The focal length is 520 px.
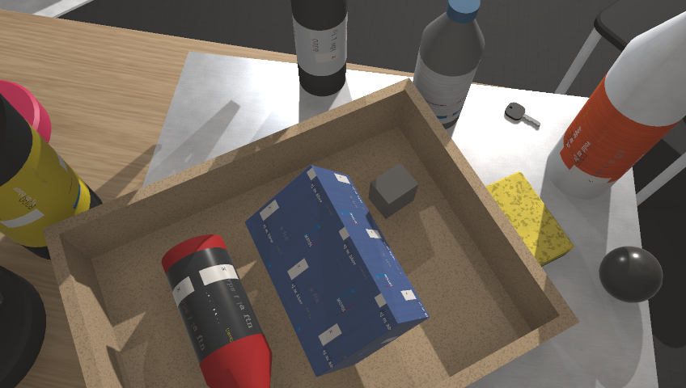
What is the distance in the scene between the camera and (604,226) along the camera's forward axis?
583mm

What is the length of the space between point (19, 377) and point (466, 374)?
16.38 inches

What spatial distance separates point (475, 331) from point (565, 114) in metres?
0.301

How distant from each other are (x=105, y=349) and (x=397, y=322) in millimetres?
270

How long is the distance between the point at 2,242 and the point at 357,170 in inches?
15.65

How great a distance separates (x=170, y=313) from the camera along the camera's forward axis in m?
0.533

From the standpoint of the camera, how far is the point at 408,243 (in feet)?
1.865

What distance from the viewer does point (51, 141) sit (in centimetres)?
62.5

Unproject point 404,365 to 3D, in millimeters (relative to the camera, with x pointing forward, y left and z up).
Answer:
(513, -60, -168)

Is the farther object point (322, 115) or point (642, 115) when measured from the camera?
point (322, 115)

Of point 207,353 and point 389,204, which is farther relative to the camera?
point 389,204

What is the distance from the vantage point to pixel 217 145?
0.624 meters

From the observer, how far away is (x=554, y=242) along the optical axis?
1.798ft

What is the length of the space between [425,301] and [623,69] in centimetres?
28.3

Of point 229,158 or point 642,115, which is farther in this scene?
point 229,158

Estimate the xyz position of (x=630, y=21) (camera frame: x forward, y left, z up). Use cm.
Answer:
(133.8, -73.4, 44.1)

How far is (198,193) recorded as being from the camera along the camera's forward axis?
1.802 ft

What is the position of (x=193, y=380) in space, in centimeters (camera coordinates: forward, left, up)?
(50.5, 14.4, -18.0)

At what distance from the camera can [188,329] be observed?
1.576 ft

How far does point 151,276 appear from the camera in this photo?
0.550 metres

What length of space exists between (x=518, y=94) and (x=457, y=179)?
0.193 metres
